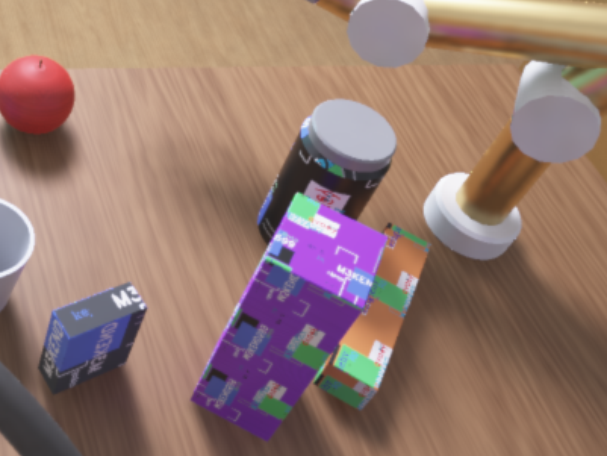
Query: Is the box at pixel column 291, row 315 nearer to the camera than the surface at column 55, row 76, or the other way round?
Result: For the surface at column 55, row 76 versus the box at pixel column 291, row 315, closer to the camera is the box at pixel column 291, row 315.
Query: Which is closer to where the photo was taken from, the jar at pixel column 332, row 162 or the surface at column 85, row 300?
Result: The jar at pixel column 332, row 162 and the surface at column 85, row 300 differ in depth, and the closer of them is the surface at column 85, row 300.
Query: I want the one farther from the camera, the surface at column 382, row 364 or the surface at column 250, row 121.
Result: Between the surface at column 382, row 364 and the surface at column 250, row 121, the object deeper in the scene is the surface at column 250, row 121.
